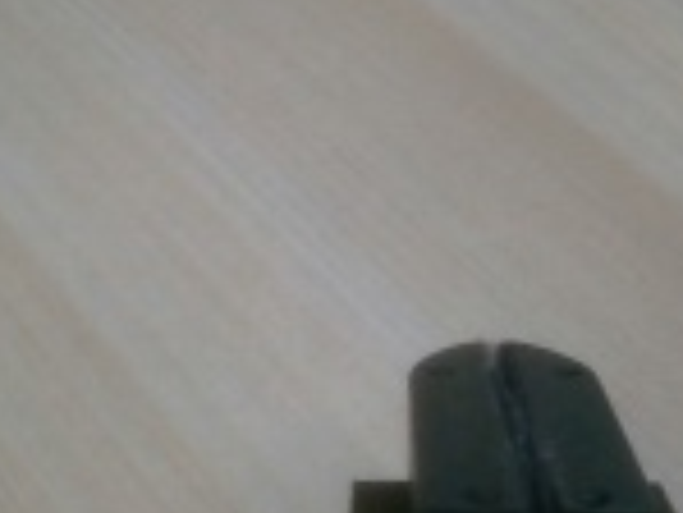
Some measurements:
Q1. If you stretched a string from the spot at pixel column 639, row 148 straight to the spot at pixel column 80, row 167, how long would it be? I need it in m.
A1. Roughly 0.091 m.

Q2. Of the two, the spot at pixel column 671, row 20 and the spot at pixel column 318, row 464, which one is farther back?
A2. The spot at pixel column 671, row 20.

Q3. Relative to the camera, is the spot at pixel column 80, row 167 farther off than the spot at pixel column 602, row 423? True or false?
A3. True.

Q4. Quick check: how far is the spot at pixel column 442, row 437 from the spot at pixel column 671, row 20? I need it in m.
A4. Roughly 0.118 m.

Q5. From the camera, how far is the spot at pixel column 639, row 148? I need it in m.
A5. Roughly 0.162 m.

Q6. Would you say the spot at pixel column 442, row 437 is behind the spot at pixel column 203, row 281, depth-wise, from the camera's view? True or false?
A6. False.

